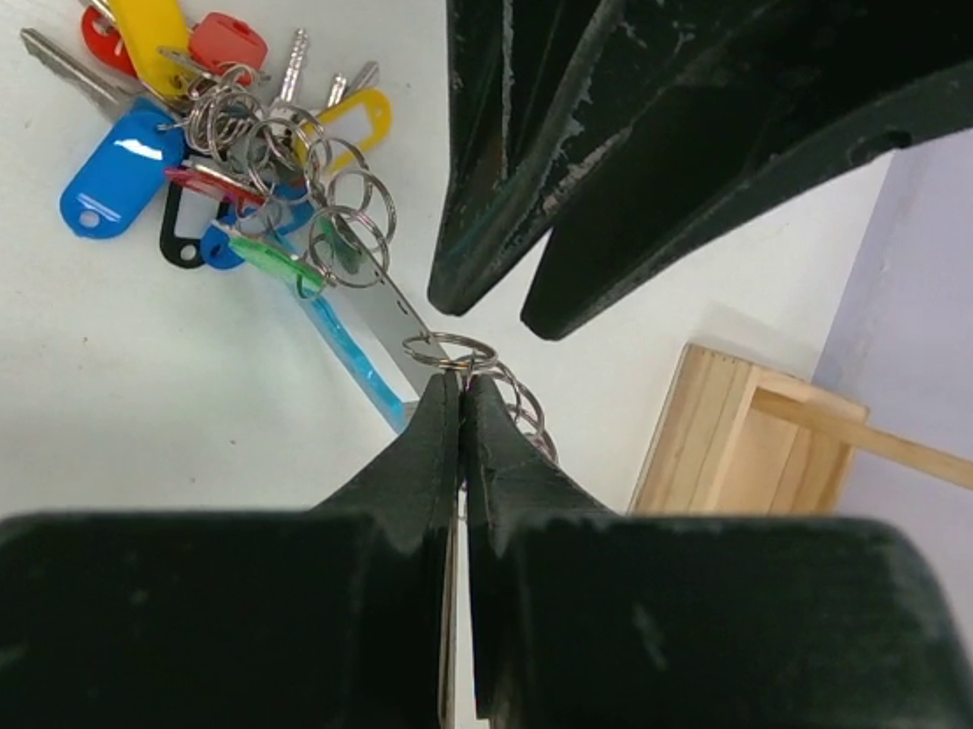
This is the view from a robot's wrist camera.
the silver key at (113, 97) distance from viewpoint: 22.3 cm.
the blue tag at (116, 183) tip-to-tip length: 4.9 cm.
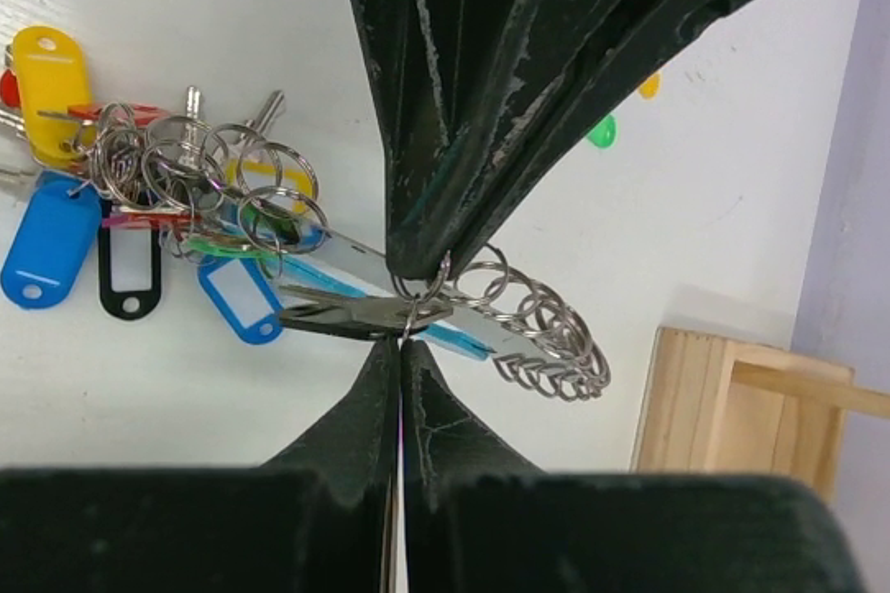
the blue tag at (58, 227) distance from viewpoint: 21.4 cm.
